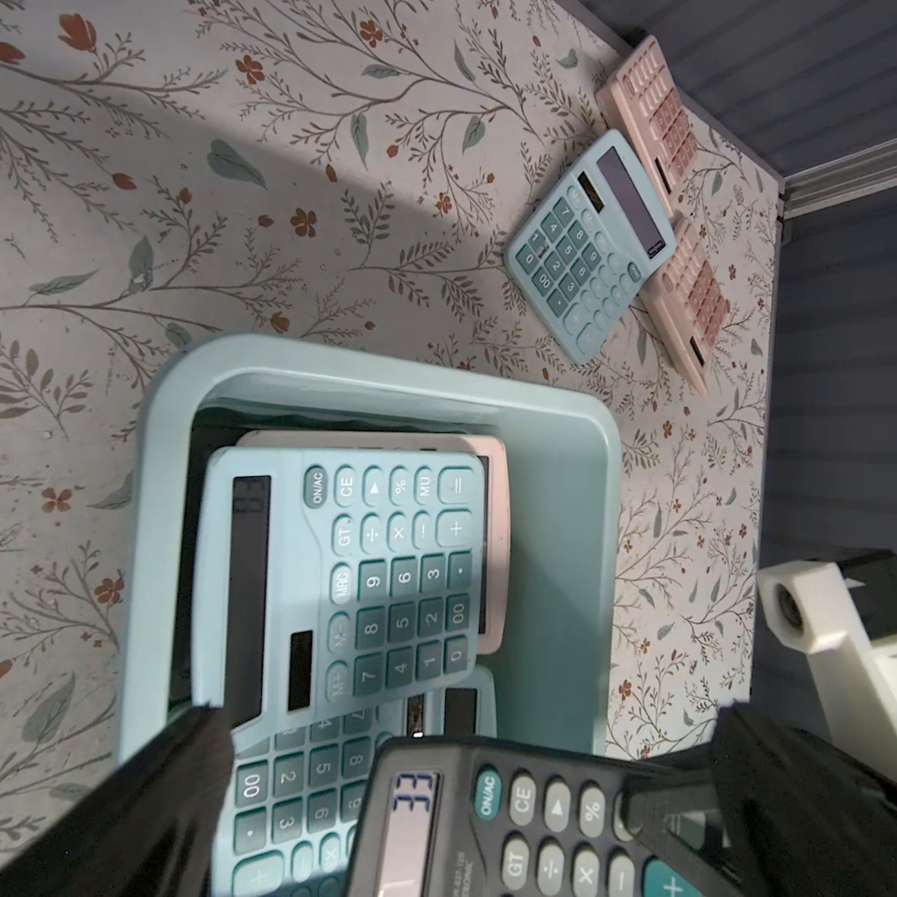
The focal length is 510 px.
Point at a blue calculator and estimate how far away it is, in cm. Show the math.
Position in the image: (594, 240)
Opposite edges: (538, 315), (648, 178)
Size in the image = √((648 - 538)² + (315 - 178)²) = 176 px
Physical size ≈ 15.1 cm
Distance = focal length · physical size / size in the image = 510 · 15.1 / 176 = 43.8 cm
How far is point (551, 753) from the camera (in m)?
0.201
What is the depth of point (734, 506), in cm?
60.9
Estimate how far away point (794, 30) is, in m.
0.482
